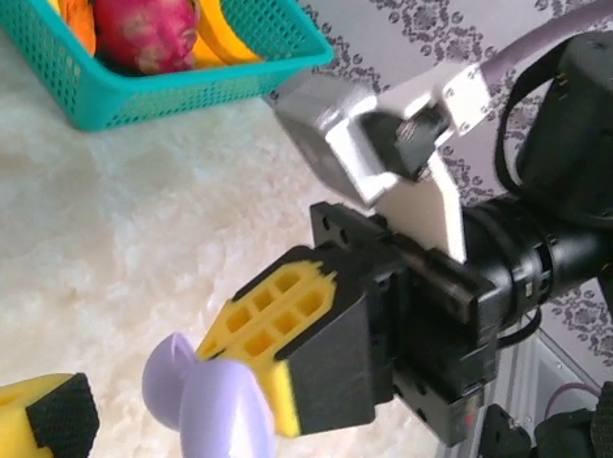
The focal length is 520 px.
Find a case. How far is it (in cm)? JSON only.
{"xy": [212, 422], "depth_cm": 14.2}
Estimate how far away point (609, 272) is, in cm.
25.2
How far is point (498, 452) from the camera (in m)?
0.562
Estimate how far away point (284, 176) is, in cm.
62.9
